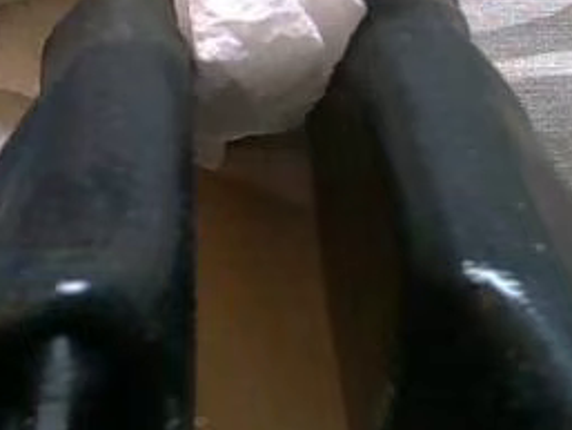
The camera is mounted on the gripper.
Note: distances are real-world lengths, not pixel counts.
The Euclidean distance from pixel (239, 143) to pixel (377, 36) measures 0.019 m.
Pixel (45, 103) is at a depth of 0.069 m.
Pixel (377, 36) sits 0.076 m from the camera.
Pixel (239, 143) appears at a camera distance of 0.088 m.
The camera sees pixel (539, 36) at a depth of 0.094 m.
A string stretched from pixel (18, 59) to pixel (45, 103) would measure 0.023 m.
